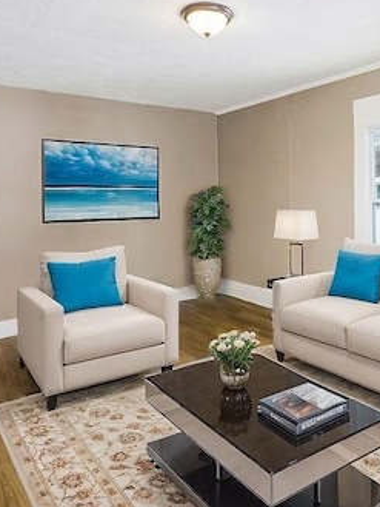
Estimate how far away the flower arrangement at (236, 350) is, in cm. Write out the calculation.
Endpoints: (208, 346), (257, 346)
Actual size ≈ 23.3 cm
Apparent size = 257 − 208 = 49 px
Focal length ≈ 470 px
Depth = focal length × actual size / apparent size = 470 × 23.3 / 49 = 223.5 cm
